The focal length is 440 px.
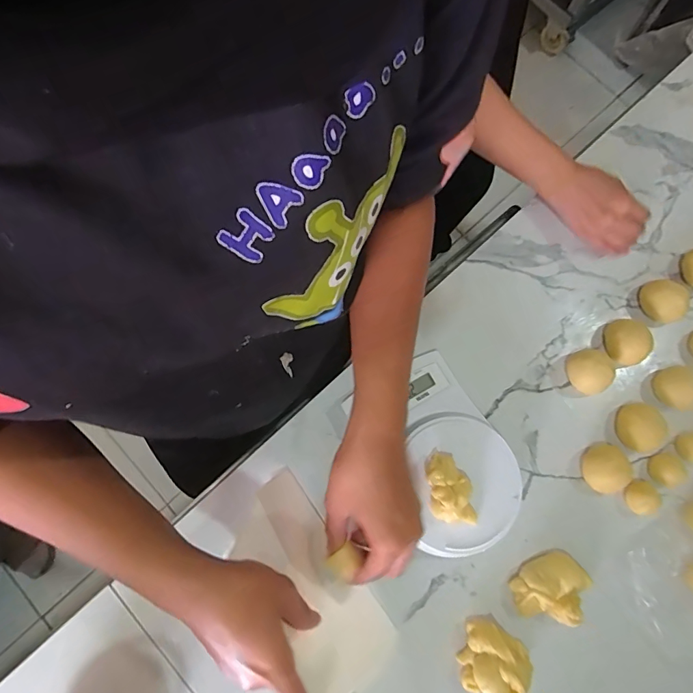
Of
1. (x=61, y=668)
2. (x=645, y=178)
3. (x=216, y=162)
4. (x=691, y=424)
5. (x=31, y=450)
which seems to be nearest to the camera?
(x=216, y=162)

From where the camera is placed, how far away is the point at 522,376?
1.598 feet

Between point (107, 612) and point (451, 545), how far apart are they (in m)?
0.333

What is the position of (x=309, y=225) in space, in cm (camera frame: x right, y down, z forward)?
(-1.6, -5.3, 19.1)

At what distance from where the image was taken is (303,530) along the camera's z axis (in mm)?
416

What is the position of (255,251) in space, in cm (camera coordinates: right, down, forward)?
(-3.9, -4.1, 18.9)

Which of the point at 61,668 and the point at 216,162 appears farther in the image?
the point at 61,668

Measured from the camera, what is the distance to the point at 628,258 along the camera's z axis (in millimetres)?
524

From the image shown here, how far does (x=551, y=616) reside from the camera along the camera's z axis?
1.367 ft

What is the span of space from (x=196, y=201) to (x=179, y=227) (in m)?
0.012

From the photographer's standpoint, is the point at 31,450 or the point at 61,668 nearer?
the point at 31,450

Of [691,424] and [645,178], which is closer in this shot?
[691,424]

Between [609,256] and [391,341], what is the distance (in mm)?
340

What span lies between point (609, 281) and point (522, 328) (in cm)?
12.3

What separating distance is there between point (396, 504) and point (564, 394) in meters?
0.273

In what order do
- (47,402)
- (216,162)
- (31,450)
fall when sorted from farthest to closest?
(31,450) → (47,402) → (216,162)

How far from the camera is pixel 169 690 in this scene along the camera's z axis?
15.90 inches

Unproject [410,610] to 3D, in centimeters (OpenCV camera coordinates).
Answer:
(6.4, 26.4, 43.6)

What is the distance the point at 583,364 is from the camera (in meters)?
0.458

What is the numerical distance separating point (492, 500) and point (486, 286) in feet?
0.783

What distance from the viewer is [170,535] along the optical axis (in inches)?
12.49

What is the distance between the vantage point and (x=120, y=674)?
40.2 centimetres

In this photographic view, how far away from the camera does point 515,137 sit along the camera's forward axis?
1.584 ft
